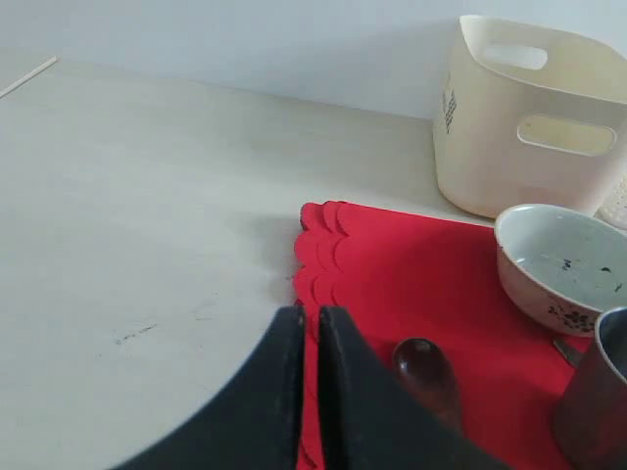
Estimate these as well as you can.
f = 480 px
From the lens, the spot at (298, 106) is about 64 cm away.
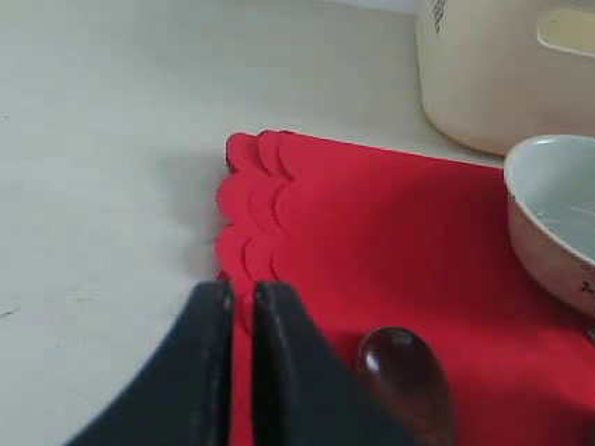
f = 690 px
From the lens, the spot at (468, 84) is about 45 cm away.
